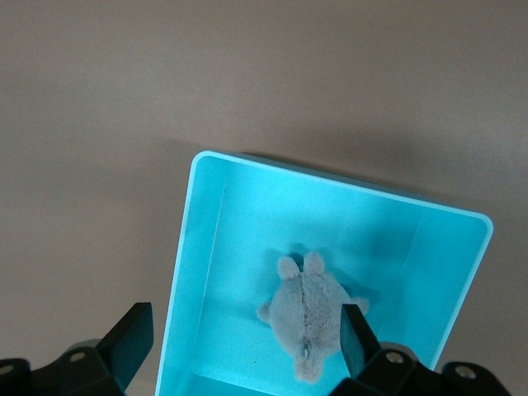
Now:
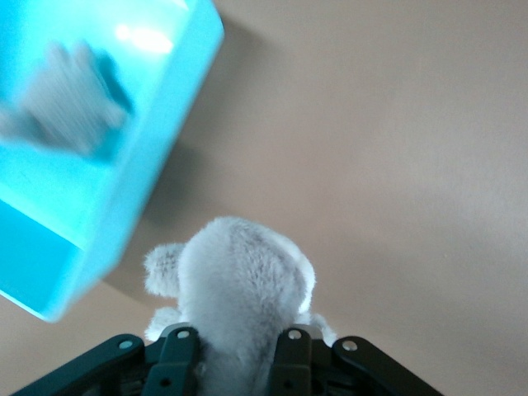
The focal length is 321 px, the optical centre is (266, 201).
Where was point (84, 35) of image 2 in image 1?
[295, 235]
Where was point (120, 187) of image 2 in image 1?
hidden
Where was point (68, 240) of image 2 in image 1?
out of view
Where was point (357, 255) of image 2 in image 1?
out of view
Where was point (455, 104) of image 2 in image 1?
out of view
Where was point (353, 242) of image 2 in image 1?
out of view
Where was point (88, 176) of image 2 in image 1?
hidden
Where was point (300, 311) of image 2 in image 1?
moved
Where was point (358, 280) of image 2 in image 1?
out of view
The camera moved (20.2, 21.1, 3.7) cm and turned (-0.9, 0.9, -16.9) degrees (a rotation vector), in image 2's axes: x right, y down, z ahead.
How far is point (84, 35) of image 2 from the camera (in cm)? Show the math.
Same point in image 1: (295, 235)
Lens distortion: small
With the camera's turn undone = (295, 235) rotated by (0.9, -0.9, 16.9) degrees = (280, 236)
Disparity in y = 236 − 35 = 201 px
Pixels from centre = 236 − 201 = 35 px
Depth = (focal length × move down − pixels from centre × move ahead) ÷ disparity = (321 × 21.1 − 35 × 3.7) ÷ 201 = (6773.1 − 129.5) ÷ 201 = 6643.6 ÷ 201 = 33.1 cm
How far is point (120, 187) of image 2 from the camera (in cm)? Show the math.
Same point in image 1: hidden, so can't triangulate
Depth by eye ≈ 27.2 cm
